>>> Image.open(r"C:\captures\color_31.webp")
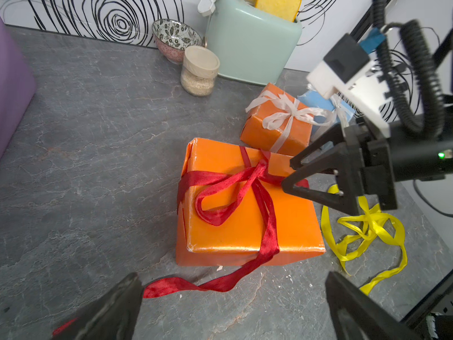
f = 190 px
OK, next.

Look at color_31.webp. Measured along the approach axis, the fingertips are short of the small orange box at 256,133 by 13.1 inches.
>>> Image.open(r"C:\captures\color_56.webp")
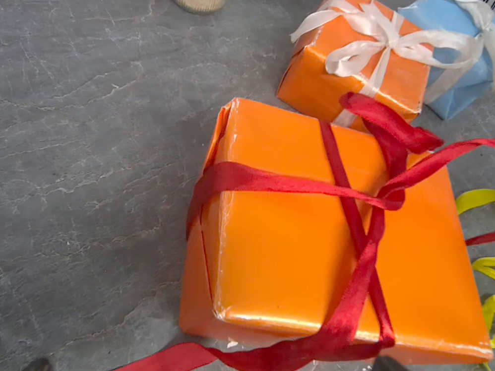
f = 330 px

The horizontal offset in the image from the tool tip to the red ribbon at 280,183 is 1.7 inches to the right.
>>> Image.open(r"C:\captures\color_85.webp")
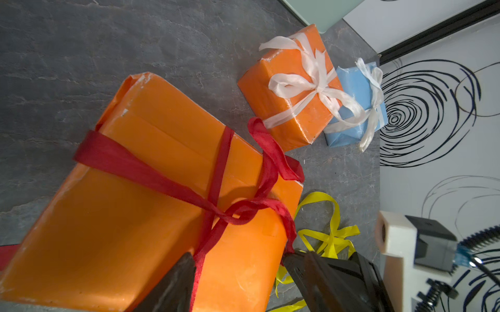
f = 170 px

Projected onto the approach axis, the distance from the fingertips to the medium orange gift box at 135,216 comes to 0.8 inches.
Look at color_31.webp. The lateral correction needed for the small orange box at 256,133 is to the right.
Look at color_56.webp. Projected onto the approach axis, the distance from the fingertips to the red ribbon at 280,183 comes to 4.6 inches.
